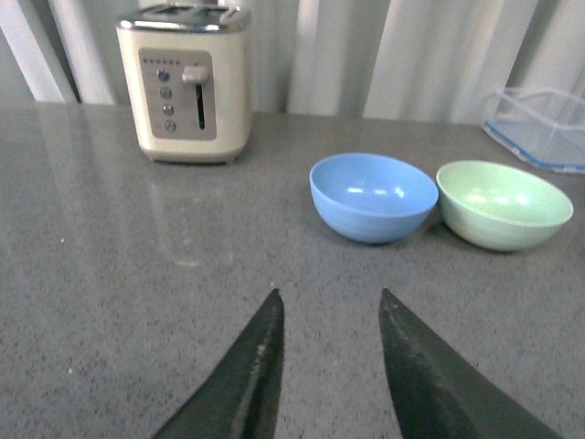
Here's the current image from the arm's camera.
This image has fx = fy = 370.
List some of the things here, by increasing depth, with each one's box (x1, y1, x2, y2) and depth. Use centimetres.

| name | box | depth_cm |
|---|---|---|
| cream toaster | [117, 4, 252, 163] | 42.7 |
| light green bowl | [436, 161, 573, 252] | 43.0 |
| blue bowl | [309, 153, 438, 243] | 43.5 |
| clear plastic container | [483, 88, 585, 173] | 55.9 |

